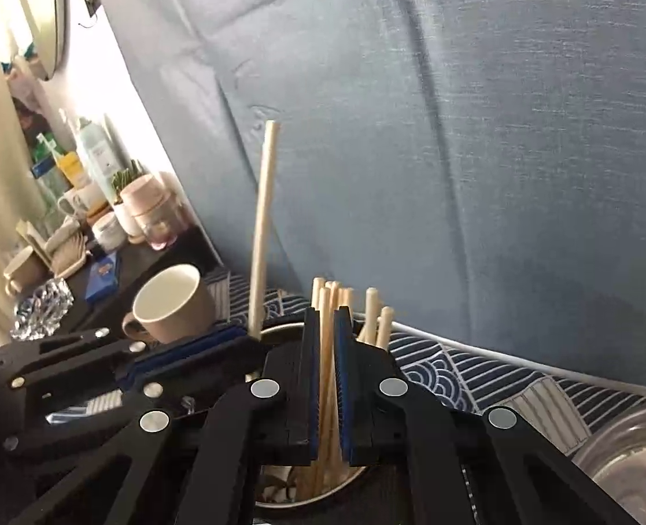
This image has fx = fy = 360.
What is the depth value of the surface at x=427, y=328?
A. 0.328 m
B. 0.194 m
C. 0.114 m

A.

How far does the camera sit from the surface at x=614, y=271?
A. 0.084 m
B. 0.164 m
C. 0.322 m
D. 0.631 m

B.

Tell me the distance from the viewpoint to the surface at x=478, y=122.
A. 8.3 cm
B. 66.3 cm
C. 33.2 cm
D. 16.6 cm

D.

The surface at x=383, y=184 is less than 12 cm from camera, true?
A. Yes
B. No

B.

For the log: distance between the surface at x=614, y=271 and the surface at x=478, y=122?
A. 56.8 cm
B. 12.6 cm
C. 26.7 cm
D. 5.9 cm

B.

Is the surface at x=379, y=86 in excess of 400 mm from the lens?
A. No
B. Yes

A.

